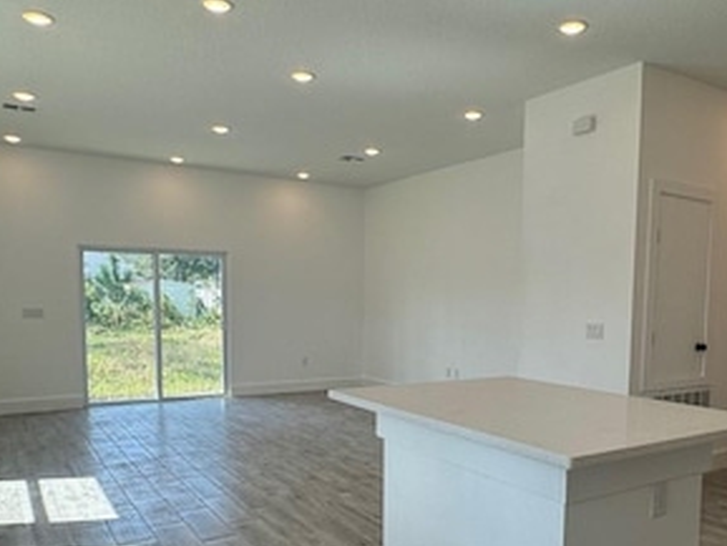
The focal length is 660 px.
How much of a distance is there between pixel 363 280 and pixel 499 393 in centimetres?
722

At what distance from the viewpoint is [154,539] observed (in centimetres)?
360

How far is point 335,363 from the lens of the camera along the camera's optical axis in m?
9.47

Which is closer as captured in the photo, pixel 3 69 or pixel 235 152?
pixel 3 69

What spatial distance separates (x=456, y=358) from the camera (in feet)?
25.8

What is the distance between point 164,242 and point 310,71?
4.17m

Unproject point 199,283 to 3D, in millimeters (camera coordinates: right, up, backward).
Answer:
(-2036, -199, -8676)

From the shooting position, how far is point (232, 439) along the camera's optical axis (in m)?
6.15

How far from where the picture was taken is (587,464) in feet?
5.17

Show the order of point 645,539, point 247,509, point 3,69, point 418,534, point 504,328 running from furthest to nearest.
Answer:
point 504,328 → point 3,69 → point 247,509 → point 418,534 → point 645,539

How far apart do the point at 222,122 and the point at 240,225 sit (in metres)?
2.60

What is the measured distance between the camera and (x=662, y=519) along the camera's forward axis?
1.84m

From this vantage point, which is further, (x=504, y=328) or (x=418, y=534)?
(x=504, y=328)

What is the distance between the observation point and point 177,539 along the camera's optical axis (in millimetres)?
3597

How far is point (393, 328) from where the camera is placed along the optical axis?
9.01m

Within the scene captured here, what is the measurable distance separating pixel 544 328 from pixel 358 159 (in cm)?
356

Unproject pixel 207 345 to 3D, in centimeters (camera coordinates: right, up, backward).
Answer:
(-197, -100, -864)

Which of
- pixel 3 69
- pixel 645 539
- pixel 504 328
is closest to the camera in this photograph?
pixel 645 539

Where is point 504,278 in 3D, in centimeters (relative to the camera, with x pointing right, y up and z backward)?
(159, -10, -727)

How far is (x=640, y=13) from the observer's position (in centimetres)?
370

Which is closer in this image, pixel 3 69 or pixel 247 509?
pixel 247 509

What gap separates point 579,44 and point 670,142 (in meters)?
1.01

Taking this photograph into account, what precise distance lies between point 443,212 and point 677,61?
4031 millimetres
